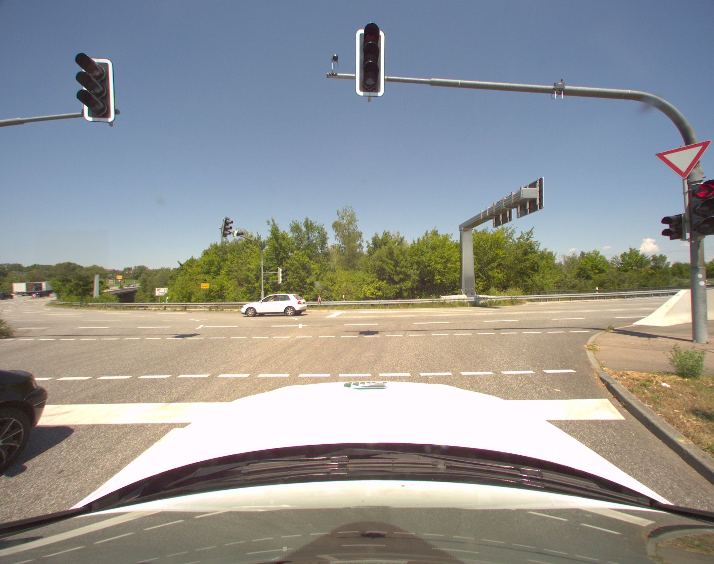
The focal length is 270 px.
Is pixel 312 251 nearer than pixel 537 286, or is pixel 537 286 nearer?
pixel 537 286

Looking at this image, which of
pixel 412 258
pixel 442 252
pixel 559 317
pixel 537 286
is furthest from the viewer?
pixel 537 286

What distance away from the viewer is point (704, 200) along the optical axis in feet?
18.7

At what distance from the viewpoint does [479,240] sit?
1259 inches

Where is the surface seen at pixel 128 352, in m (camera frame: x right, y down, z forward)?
(-5.76, 1.74, 6.58)

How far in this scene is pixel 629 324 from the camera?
8.83 metres

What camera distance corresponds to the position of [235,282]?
3523 centimetres

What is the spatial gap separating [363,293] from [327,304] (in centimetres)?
394

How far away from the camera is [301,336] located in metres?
8.36

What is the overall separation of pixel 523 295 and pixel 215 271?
41382mm

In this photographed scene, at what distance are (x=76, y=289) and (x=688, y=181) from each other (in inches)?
2472

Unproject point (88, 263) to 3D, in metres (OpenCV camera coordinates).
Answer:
(-36.46, -2.20, 35.63)

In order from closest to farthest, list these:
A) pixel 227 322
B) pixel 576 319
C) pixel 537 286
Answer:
pixel 576 319, pixel 227 322, pixel 537 286

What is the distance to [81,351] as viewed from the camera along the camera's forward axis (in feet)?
22.5

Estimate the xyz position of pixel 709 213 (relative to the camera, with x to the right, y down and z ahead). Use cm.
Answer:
(737, -140, 567)

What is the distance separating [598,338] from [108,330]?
55.0 feet

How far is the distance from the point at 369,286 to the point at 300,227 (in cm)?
1532

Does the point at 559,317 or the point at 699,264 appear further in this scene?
the point at 559,317

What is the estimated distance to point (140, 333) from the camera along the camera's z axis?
9860mm

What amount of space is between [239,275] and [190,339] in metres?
28.4

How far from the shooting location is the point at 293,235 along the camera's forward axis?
3169 cm

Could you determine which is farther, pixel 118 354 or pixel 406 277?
pixel 406 277

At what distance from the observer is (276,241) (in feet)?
104
